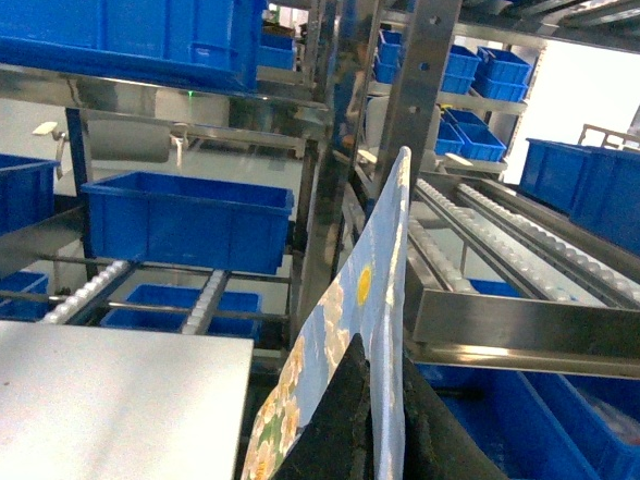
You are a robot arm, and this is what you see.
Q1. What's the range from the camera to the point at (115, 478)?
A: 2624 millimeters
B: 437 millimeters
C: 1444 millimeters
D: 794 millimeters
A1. B

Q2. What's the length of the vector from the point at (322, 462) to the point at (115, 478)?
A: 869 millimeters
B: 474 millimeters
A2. B

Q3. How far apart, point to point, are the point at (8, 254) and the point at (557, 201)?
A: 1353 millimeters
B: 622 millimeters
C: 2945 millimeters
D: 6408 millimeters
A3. A

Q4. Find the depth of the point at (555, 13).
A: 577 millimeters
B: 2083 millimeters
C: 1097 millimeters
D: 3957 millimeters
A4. C

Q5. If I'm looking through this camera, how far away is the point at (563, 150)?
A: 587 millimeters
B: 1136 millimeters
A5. B

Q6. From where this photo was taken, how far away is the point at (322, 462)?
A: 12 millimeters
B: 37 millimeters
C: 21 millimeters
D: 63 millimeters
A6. D

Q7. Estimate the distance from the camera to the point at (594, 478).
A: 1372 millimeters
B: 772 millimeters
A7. B

